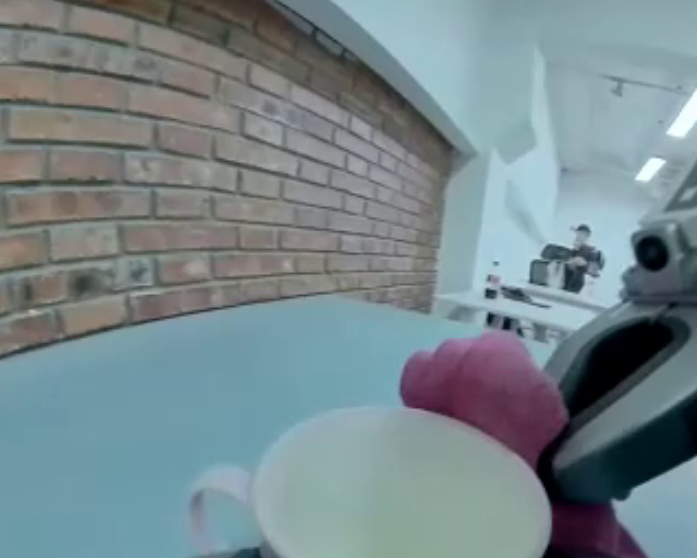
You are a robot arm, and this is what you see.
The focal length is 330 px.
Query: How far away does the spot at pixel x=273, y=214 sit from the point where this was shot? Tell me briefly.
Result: The distance from the camera to the spot at pixel x=273, y=214 is 31.1 in.
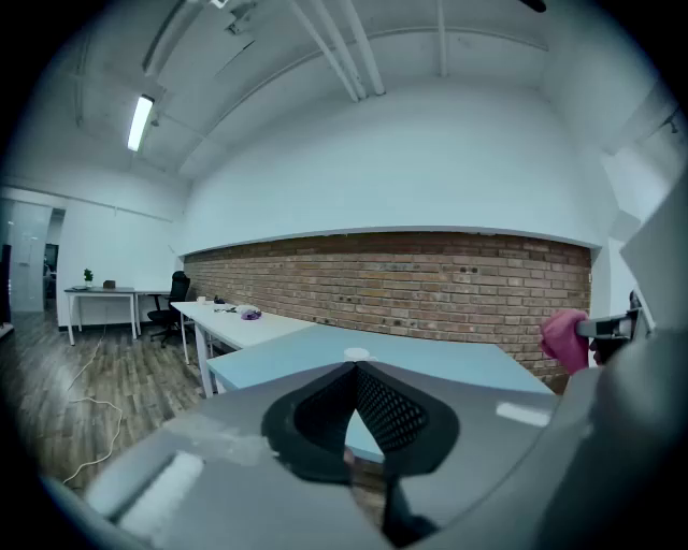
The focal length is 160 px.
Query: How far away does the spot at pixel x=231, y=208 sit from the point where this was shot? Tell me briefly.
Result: The distance from the camera to the spot at pixel x=231, y=208 is 60.3 in.
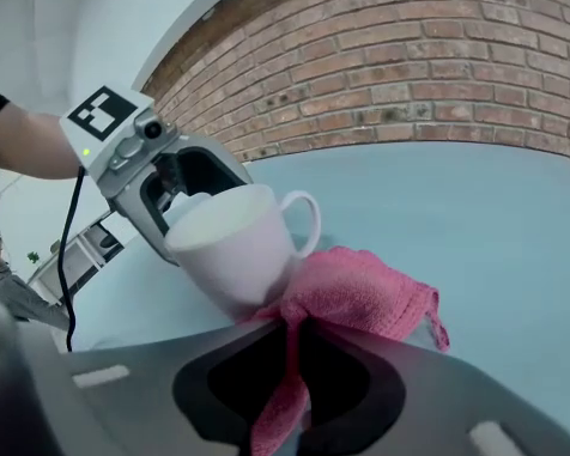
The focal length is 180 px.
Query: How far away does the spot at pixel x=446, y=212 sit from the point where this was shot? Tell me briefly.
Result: The distance from the camera to the spot at pixel x=446, y=212 is 6.9 in.
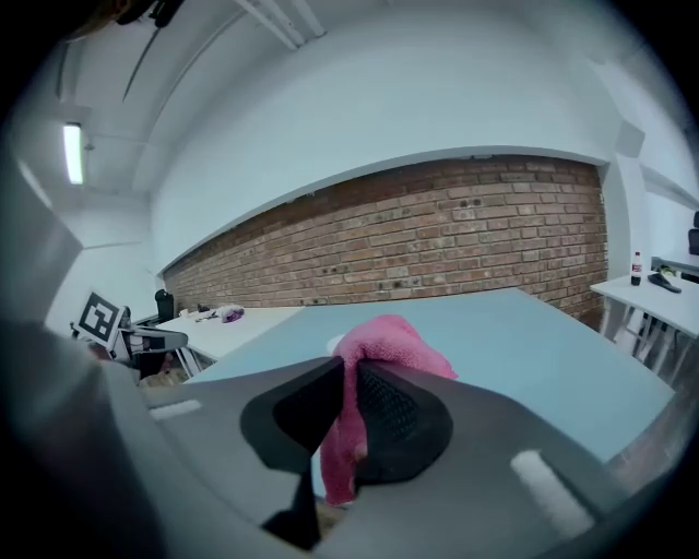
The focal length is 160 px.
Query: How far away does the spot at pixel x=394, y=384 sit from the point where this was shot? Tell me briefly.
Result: The distance from the camera to the spot at pixel x=394, y=384 is 2.8 in.
